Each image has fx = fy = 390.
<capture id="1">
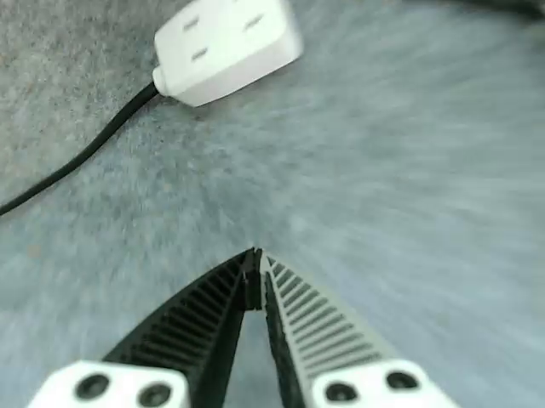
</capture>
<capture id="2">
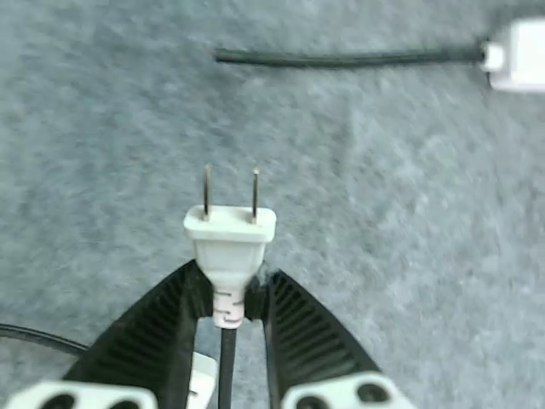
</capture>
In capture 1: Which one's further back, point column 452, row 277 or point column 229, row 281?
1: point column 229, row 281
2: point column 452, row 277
2
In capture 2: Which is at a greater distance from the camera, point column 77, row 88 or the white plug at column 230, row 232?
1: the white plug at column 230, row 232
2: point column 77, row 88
2
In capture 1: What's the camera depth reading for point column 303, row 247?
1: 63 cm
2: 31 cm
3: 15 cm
3
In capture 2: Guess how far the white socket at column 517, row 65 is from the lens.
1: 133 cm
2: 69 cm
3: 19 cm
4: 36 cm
3
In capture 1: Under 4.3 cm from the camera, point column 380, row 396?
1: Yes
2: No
2
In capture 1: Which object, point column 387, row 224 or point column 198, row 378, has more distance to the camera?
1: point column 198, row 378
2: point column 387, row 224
2
